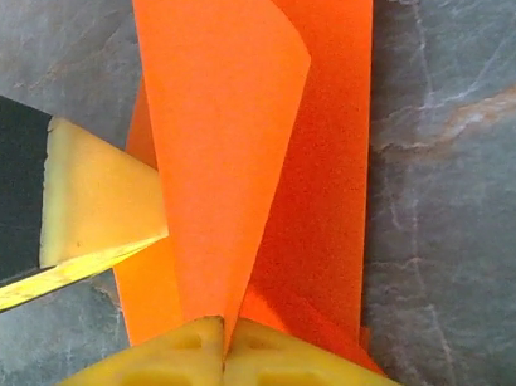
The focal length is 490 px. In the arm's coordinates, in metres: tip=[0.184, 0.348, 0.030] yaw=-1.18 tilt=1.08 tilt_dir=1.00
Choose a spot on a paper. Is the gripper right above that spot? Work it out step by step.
Paper: pixel (252, 4)
Spot straight below the gripper: (284, 342)
Offset right in the image ≈ 0.011 m, after correcting for the viewing angle (in raw pixels, the point is left of the landing spot)
Offset up in the image ≈ 0.069 m
Image right, in the arm's axes = (cos(yaw), sin(yaw)) = (cos(-1.18), sin(-1.18)) = (0.381, -0.925)
Image up, in the arm's axes = (-sin(yaw), cos(yaw)) = (0.925, 0.381)
Move = offset right × image right + offset up × image up = 0.011 × (0.381, -0.925) + 0.069 × (0.925, 0.381) = (0.068, 0.016) m
Target = tip + move = (0.184, 0.348) + (0.068, 0.016) = (0.252, 0.364) m
Distance to move = √(0.068² + 0.016²) = 0.070 m
Lined up (within 0.02 m)? 0.070 ≥ 0.02, so no
